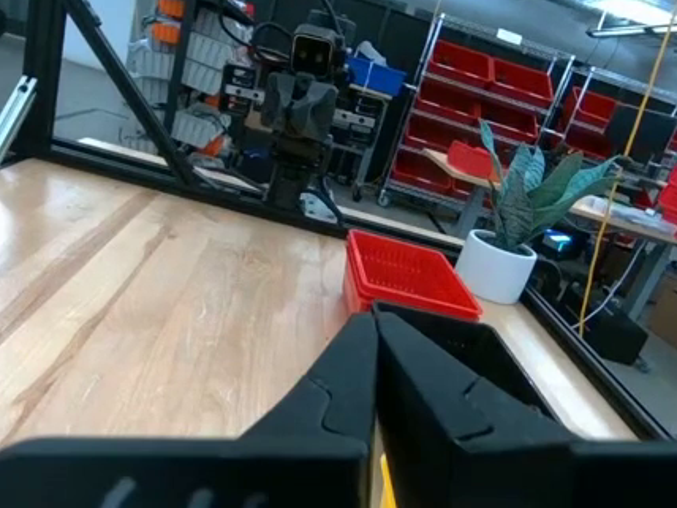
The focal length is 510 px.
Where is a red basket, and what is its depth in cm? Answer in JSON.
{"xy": [457, 62], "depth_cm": 382.4}
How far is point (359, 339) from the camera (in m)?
0.09
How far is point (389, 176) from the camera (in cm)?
396.5
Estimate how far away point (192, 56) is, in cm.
252.8
